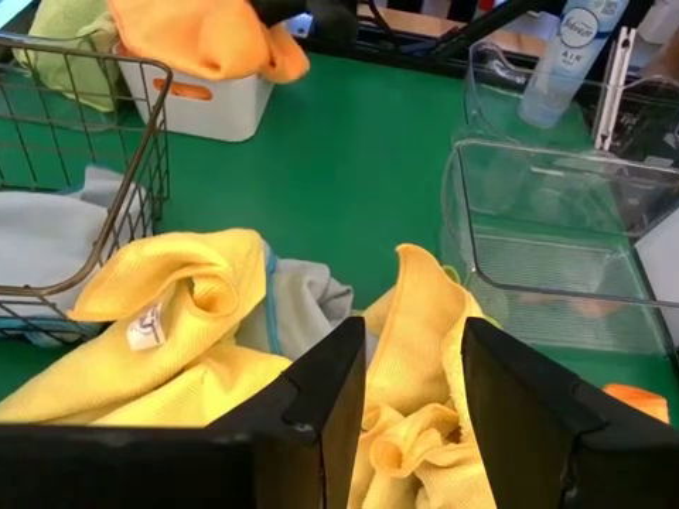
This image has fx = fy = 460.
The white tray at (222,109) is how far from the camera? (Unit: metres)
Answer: 0.468 m.
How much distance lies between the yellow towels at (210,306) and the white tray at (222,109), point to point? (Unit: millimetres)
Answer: 265 mm.
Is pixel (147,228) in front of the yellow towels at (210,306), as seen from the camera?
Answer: Nope.
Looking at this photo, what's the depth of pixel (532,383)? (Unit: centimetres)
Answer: 6.9 cm.
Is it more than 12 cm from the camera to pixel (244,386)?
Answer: Yep.
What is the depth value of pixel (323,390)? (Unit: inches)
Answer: 2.7 in.
